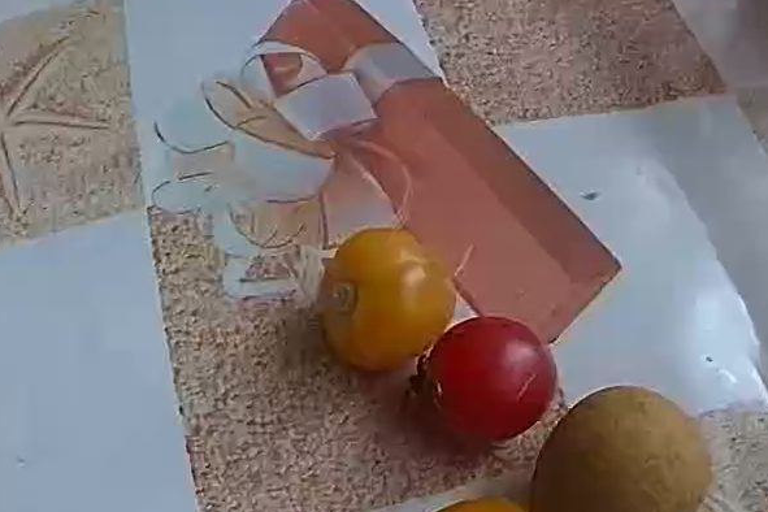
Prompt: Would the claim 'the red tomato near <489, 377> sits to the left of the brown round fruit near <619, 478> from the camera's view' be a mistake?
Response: No

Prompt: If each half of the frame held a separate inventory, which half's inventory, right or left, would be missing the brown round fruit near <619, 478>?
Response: Left

